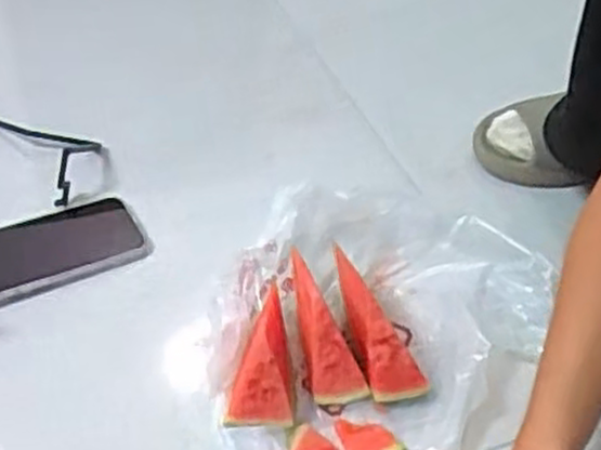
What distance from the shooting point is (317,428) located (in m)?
0.653

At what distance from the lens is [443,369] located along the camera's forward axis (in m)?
0.711

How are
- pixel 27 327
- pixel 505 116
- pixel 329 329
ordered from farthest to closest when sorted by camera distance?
pixel 505 116 → pixel 27 327 → pixel 329 329

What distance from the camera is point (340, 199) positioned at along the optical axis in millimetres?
796

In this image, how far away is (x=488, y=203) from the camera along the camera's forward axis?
903 millimetres

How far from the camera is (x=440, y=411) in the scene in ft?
2.227

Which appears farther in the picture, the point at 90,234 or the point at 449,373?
the point at 90,234

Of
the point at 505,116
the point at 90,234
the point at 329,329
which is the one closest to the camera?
the point at 329,329

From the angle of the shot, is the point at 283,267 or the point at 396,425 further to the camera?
the point at 283,267

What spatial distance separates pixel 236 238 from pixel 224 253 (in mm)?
18

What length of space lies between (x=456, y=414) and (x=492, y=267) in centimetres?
16.3

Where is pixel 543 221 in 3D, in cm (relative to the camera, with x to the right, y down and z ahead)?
(25.1, -0.4, 88.2)

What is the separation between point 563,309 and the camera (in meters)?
0.591

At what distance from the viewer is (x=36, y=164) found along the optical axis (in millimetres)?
880

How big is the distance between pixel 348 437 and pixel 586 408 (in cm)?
17.9

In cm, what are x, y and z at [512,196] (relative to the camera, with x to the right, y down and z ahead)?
(22.4, -3.0, 89.8)

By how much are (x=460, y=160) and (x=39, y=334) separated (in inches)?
18.97

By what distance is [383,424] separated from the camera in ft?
2.184

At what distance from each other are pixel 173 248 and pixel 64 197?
124mm

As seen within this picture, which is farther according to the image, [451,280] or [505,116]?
[505,116]

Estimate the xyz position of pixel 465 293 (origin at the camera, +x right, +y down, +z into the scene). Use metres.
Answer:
(0.148, 0.062, 0.765)

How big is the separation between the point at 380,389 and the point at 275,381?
0.091 meters

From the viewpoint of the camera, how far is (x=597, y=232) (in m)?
0.597
